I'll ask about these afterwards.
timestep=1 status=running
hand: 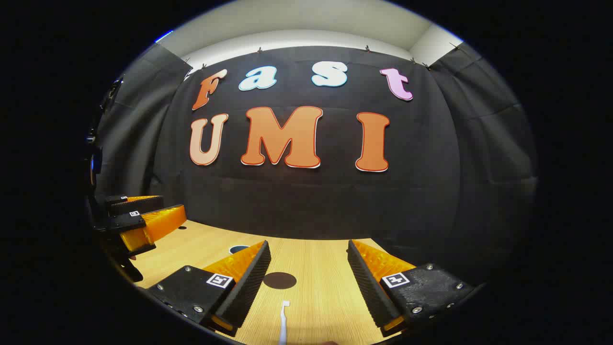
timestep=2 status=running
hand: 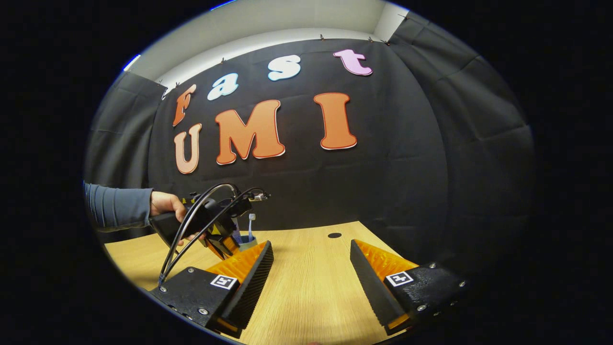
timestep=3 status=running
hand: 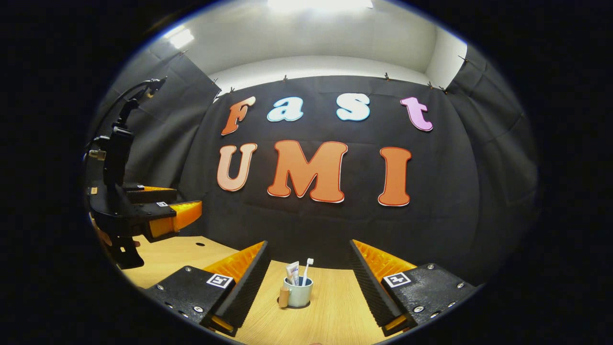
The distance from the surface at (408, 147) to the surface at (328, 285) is 743 millimeters.
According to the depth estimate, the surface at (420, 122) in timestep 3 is 616 millimeters from the camera.
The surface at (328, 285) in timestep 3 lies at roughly 427 millimeters from the camera.
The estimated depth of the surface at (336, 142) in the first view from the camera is 625 millimeters.
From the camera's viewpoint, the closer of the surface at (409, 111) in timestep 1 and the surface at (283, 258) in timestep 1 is the surface at (283, 258) in timestep 1.
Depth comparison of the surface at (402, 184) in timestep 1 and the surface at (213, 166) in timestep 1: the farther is the surface at (213, 166) in timestep 1.
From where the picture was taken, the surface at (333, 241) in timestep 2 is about 461 millimeters away.
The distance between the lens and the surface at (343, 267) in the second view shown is 285 millimeters.
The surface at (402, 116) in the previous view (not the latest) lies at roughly 569 millimeters from the camera.
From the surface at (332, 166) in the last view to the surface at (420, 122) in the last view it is 578 millimeters.
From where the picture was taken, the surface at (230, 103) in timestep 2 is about 658 millimeters away.
